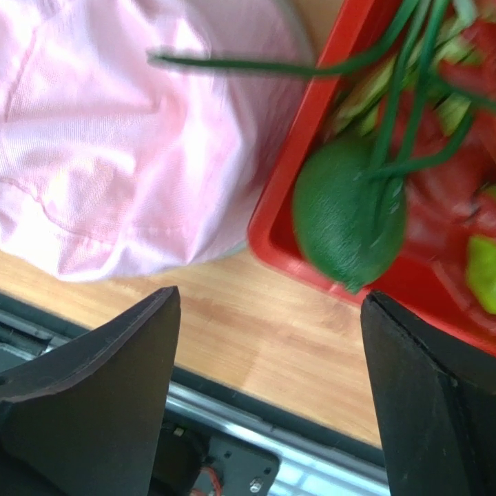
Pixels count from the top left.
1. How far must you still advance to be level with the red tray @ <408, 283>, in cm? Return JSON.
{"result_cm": 8.3}
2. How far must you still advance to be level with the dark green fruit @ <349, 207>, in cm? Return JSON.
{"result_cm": 7.5}
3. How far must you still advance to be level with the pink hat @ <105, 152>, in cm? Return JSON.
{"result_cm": 10.4}
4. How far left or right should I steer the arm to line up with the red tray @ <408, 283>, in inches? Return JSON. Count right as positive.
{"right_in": 3.6}
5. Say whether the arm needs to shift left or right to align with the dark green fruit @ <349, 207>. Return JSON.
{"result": "right"}
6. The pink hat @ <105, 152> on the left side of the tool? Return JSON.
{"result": true}
